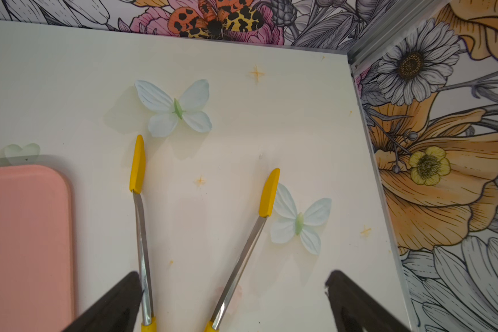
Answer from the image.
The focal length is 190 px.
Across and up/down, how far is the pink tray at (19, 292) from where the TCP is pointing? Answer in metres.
0.223 to the left, 0.106 down
